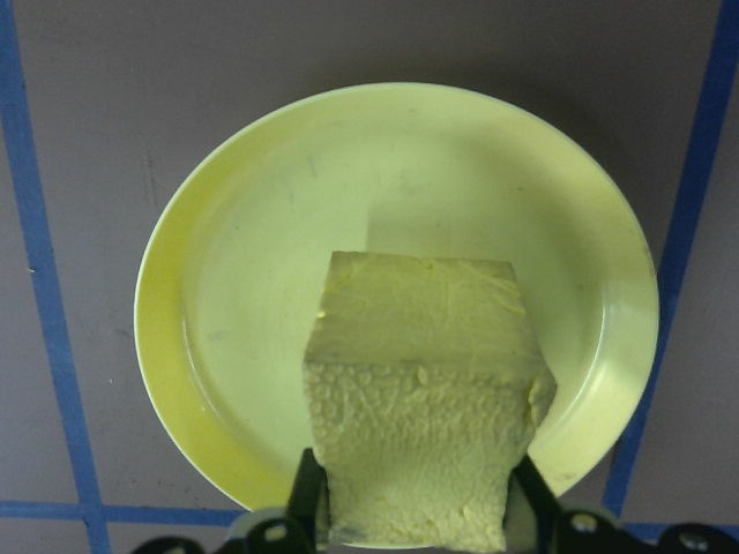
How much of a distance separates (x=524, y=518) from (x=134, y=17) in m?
0.186

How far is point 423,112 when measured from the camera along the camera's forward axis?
0.567 feet

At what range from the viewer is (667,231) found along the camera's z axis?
194 mm

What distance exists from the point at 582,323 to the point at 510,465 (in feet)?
0.293

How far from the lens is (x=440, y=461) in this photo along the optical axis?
13.3cm

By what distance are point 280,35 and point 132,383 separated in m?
0.149

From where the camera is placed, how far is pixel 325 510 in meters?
0.139

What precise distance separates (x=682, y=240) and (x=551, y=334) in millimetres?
58

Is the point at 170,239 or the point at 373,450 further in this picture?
the point at 170,239

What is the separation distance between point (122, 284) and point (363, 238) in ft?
0.309

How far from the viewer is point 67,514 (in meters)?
0.247

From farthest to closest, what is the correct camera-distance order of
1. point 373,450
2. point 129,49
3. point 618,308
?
point 618,308 → point 129,49 → point 373,450

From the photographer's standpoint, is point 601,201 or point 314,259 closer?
point 601,201

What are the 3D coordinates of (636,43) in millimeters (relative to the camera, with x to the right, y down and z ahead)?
(85, -75, 172)

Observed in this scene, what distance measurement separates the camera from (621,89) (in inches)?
6.97

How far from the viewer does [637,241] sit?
0.586 feet

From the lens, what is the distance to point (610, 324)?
0.653ft

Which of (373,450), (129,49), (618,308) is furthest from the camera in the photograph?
(618,308)

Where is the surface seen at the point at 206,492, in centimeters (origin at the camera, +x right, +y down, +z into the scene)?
(-7.6, 9.8, 24.1)

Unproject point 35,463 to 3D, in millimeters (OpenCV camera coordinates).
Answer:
(-151, 83, 236)

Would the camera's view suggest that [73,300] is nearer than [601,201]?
No

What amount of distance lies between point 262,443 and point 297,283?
75 millimetres

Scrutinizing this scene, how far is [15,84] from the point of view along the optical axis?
0.586 feet
